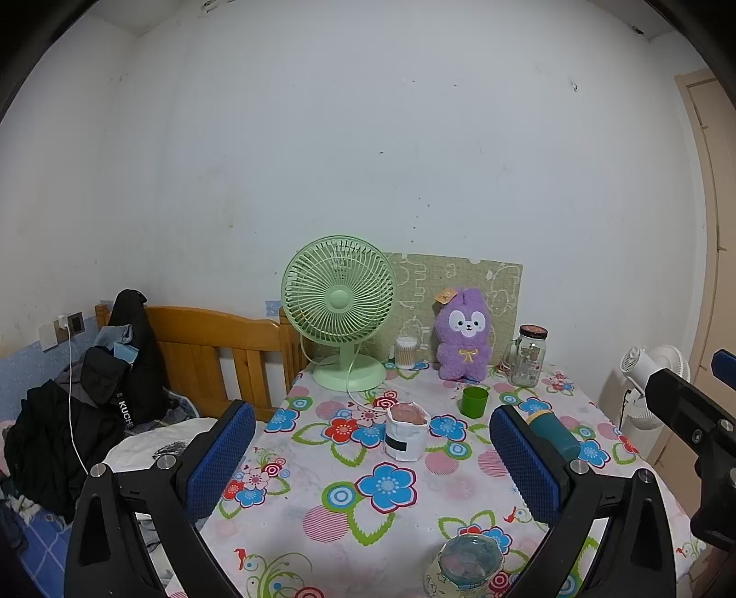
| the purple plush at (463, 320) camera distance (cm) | 64.6 |
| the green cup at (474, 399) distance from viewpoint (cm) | 49.2 |
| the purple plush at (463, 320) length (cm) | 21.4 |
